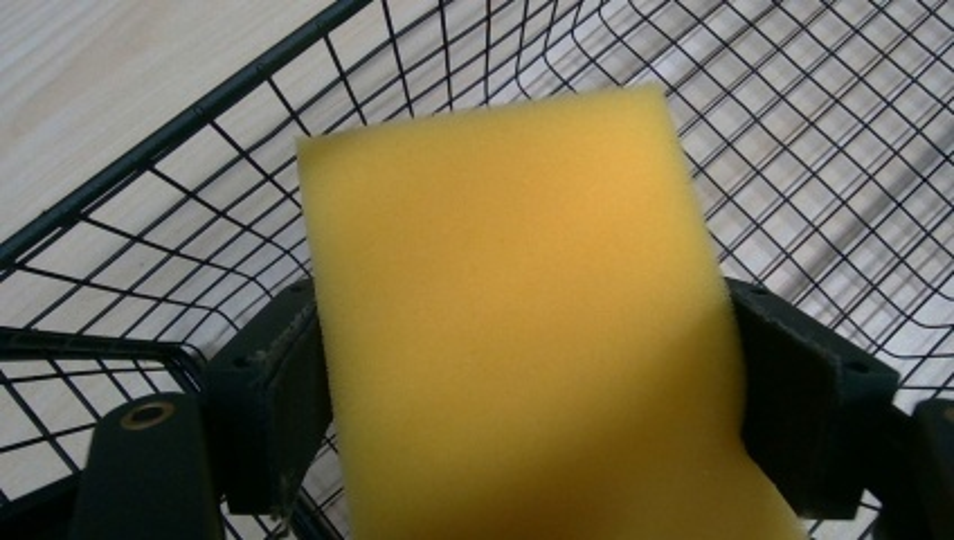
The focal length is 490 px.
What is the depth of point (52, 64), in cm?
16.6
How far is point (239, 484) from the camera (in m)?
0.065
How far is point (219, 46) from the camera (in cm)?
16.8
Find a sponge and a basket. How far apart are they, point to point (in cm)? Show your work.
Sponge: at (518, 327), depth ≈ 7.8 cm
Basket: at (169, 145), depth ≈ 8.2 cm
Offset across the image ≈ 6.6 cm
Depth offset = 8.2 - 7.8 = 0.4 cm
Distance = √(offset across the image² + depth offset²) = √(6.6² + 0.4²) = 6.6 cm
